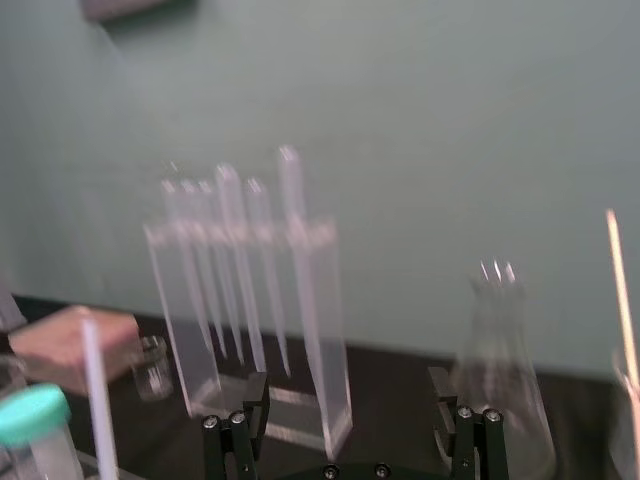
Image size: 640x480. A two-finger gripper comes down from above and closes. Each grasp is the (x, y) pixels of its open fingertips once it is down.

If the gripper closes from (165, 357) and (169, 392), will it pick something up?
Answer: No

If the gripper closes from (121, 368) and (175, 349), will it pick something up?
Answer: No

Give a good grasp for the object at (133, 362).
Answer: [[124, 383], [181, 362]]

